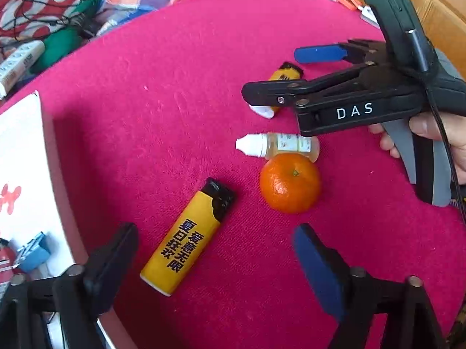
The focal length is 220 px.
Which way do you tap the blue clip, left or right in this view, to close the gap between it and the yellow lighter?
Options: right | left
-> right
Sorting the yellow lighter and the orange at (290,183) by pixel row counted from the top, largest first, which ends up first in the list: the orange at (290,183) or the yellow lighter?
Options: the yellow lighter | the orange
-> the yellow lighter
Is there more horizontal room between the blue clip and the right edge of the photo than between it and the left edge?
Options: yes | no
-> yes
